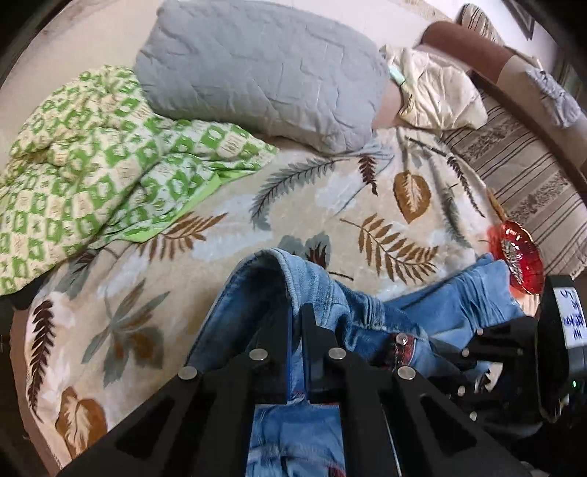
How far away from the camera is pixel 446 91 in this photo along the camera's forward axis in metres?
0.464

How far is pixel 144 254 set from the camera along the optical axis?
11.20 inches

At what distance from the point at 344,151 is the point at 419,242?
24.4 cm

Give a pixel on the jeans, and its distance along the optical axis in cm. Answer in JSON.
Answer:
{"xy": [323, 312], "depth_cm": 13.0}

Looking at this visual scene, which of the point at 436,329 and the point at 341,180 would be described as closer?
the point at 436,329

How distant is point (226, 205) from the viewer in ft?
1.163

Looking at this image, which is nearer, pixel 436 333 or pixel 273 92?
pixel 436 333

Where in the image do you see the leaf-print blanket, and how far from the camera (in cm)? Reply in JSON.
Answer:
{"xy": [330, 206], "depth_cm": 37.6}

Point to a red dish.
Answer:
(517, 257)

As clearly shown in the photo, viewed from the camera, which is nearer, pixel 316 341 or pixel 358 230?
pixel 316 341

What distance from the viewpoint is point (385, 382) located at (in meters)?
0.063

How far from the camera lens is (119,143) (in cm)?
24.0

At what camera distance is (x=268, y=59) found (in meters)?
0.305

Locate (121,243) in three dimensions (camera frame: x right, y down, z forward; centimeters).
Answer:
(-26.7, -1.4, 27.8)

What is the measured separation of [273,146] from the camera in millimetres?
431

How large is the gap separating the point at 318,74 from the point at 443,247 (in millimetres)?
411

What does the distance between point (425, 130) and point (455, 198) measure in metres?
0.339

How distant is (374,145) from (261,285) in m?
0.496

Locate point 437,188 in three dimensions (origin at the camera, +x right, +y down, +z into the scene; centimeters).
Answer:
(35.1, -15.3, 44.8)

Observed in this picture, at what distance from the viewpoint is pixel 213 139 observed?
1.158 feet

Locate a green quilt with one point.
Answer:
[92, 161]
